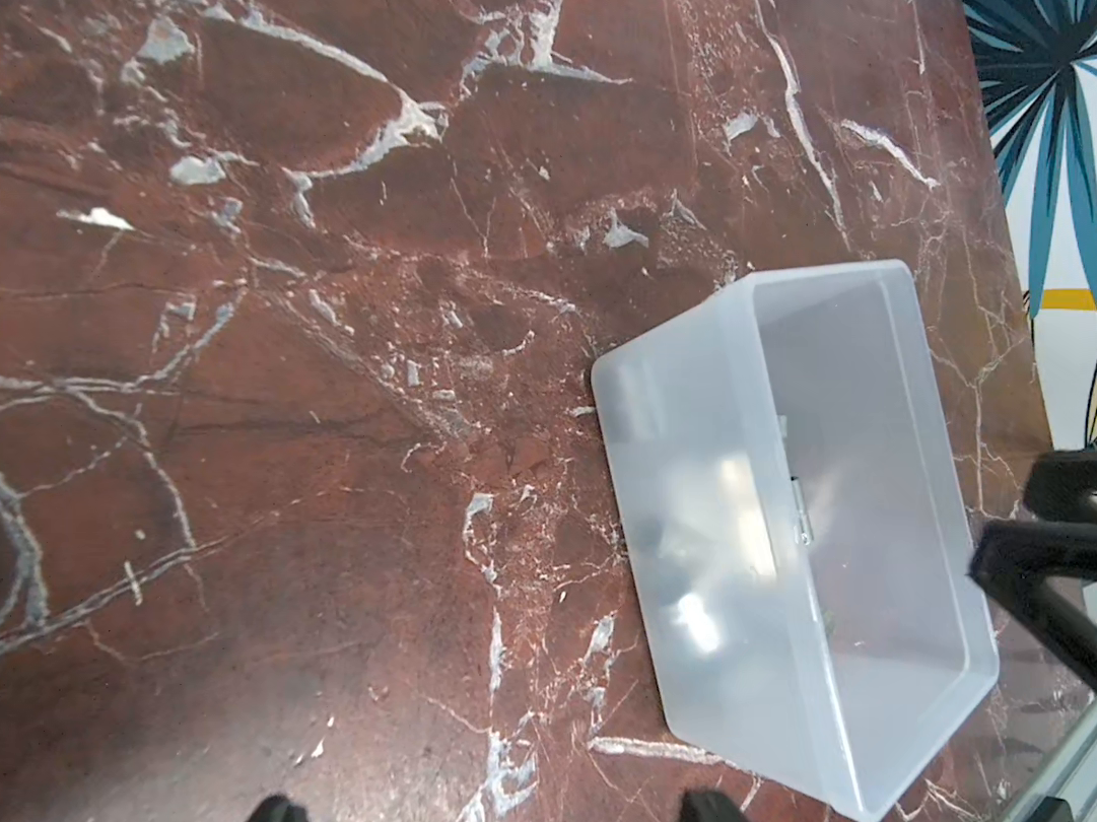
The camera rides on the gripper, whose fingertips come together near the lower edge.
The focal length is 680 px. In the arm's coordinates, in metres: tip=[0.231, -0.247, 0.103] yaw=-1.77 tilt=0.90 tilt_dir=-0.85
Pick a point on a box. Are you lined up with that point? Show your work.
Box: pixel (861, 503)
Spot straight below the gripper: (264, 721)
Offset right in the image ≈ 0.219 m
Offset up in the image ≈ 0.061 m
Image right, in the arm's axes = (cos(yaw), sin(yaw)) = (cos(-1.77), sin(-1.77)) = (-0.198, -0.980)
Image up, in the arm's axes = (-sin(yaw), cos(yaw)) = (0.980, -0.198)
Move = offset right × image right + offset up × image up = 0.219 × (-0.198, -0.980) + 0.061 × (0.980, -0.198) = (0.016, -0.227) m
Target = tip + move = (0.231, -0.247) + (0.016, -0.227) = (0.247, -0.474) m
Distance to move = √(0.016² + (-0.227)²) = 0.228 m
Lined up (within 0.02 m)? 0.228 ≥ 0.02, so no
